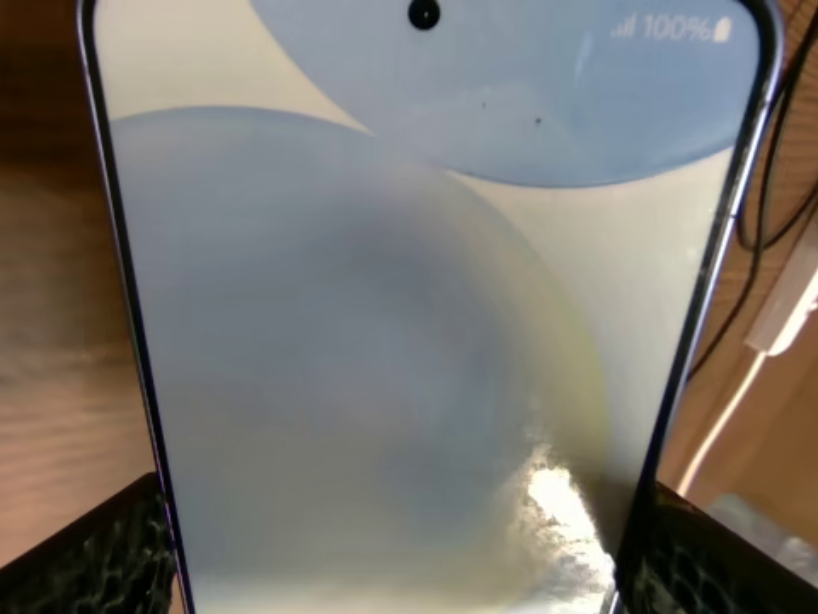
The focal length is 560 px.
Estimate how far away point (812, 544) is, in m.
0.847
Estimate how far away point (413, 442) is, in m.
0.080
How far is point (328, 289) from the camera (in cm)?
7.2
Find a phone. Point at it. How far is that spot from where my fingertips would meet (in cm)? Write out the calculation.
Where the fingertips would meet: at (404, 504), depth ≈ 9.5 cm
Phone: at (426, 179), depth ≈ 6.6 cm
Ahead = object depth - fingertip depth = 6.6 - 9.5 = -2.9 cm
Right of the fingertips ≈ 0.3 cm
Down from the fingertips ≈ -4.9 cm
Distance = sqrt(ahead^2 + right^2 + down^2) = sqrt((-2.9)^2 + 0.3^2 + (-4.9)^2) = 5.7 cm
